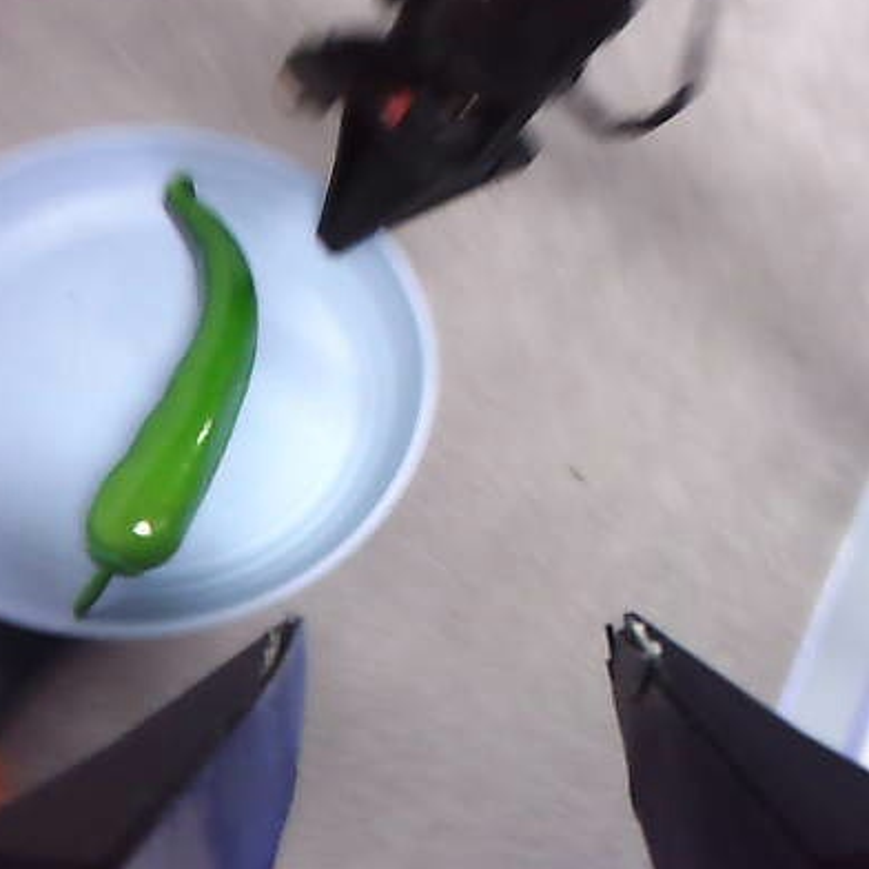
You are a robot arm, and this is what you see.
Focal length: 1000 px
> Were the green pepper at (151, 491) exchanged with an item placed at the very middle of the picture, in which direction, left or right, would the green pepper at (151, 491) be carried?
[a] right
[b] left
[a] right
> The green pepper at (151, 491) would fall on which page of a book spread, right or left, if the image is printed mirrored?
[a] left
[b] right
[b] right
